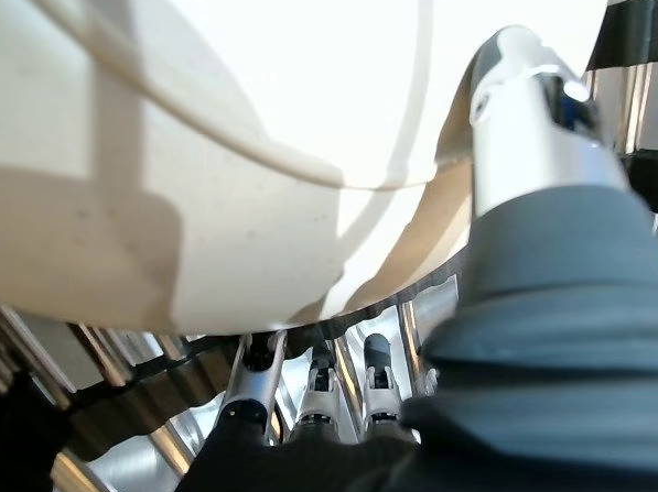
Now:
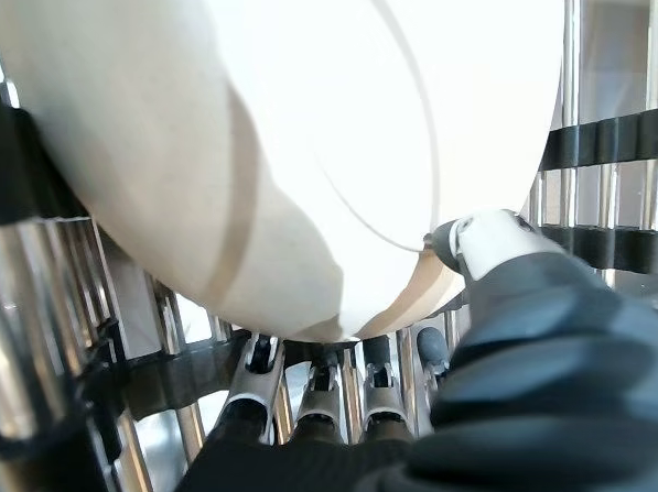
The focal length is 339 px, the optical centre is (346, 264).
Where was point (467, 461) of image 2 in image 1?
on the gripper
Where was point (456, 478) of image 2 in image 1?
on the gripper
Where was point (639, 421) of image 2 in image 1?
on the gripper
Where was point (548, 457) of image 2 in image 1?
on the gripper
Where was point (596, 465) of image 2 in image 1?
on the gripper
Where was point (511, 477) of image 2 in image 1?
on the gripper
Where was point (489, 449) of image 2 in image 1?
on the gripper
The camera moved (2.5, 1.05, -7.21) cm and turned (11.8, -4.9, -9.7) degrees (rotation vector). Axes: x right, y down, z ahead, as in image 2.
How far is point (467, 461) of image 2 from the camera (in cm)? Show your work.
Match in image 1: it moves with the camera, so can't triangulate
Depth: about 5.3 cm
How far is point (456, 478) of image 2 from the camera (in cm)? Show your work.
Match in image 1: it moves with the camera, so can't triangulate
Depth: about 5.4 cm
